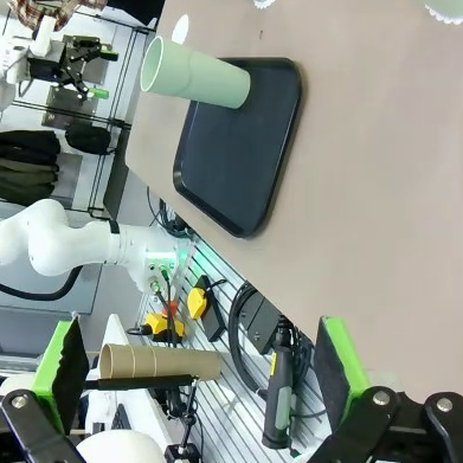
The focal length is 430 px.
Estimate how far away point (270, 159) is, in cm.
58.3
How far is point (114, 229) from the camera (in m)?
1.086
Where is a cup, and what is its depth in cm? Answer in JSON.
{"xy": [175, 70], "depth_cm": 58.8}
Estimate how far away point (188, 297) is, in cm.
104.1
